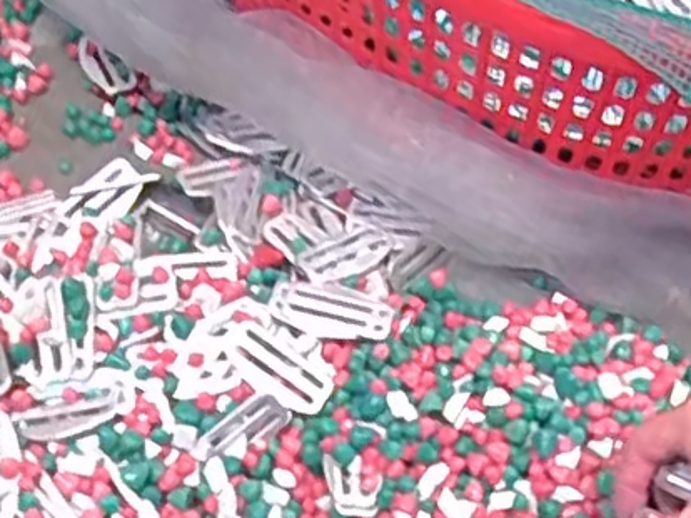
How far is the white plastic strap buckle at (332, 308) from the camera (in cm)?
52.8
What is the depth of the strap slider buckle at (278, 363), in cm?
51.2
